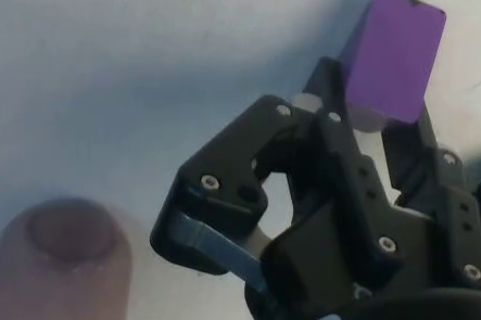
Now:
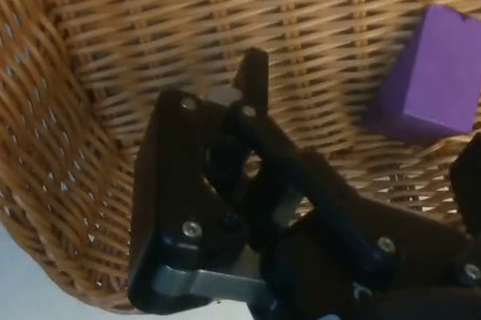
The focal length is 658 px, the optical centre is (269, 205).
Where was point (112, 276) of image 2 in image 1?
out of view
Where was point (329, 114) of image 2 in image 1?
out of view
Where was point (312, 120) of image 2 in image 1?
out of view
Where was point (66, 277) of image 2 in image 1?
out of view
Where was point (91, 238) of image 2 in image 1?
out of view
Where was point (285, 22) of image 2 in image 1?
out of view
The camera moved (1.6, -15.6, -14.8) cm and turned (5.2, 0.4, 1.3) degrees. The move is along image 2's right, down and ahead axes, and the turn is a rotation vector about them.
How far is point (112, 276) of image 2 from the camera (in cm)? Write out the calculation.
Match in image 1: out of view, so can't triangulate
Estimated depth: about 27.6 cm
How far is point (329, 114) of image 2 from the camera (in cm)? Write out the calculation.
Match in image 1: out of view, so can't triangulate
Estimated depth: about 27.6 cm
